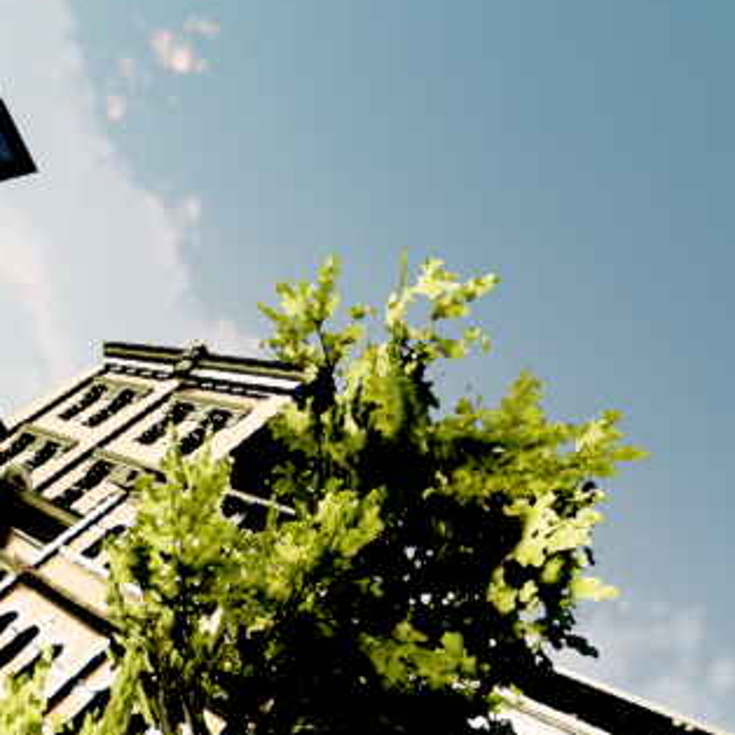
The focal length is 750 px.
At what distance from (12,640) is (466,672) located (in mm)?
10868

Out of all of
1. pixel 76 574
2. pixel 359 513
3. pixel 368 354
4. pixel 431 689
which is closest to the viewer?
pixel 431 689

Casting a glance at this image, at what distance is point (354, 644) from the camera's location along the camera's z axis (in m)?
6.23

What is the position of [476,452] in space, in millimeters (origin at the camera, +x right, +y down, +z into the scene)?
(1050, 893, 7616)

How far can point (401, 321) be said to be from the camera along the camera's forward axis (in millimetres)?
8427

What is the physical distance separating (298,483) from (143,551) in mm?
3291

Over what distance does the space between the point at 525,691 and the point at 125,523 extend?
9058mm

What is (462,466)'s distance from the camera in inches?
302

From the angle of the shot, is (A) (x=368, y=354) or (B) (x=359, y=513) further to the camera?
(A) (x=368, y=354)

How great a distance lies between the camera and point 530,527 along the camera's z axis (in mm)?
6899

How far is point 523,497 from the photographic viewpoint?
769 cm

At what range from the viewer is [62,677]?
462 inches

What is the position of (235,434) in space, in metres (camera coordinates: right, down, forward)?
(-3.49, 1.78, 18.96)

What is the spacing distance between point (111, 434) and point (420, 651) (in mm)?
17344

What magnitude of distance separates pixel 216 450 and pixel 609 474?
1165cm

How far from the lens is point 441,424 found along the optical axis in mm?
8234

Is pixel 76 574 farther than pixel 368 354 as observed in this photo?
Yes

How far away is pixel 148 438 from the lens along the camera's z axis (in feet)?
69.3

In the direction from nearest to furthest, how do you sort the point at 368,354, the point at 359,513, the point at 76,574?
the point at 359,513
the point at 368,354
the point at 76,574

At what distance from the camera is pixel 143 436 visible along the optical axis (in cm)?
2131

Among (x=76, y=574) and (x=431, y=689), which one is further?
(x=76, y=574)

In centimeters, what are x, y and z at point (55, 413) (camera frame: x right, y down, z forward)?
(-1076, 162, 2460)

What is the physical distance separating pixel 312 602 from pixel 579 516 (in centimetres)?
425
